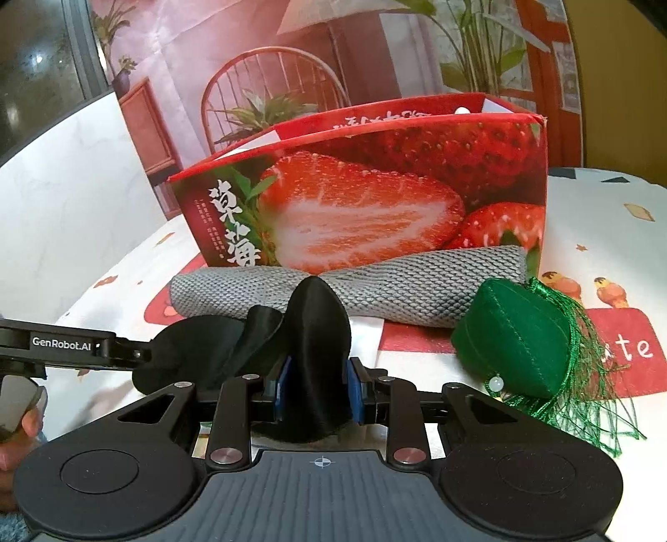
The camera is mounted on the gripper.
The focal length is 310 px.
Compute the depth of the point at (x=162, y=74) in camera coordinates. 24.6 in
How far is the point at (x=429, y=337) from me, looking through this camera? 7.5 in
Estimate the distance from the camera to the point at (x=222, y=43). 21.1 in
Which has more distance from the camera: the point at (x=254, y=127) or the point at (x=174, y=159)? the point at (x=174, y=159)
Tell me the distance from the viewpoint to the point at (x=80, y=400). 8.9 in
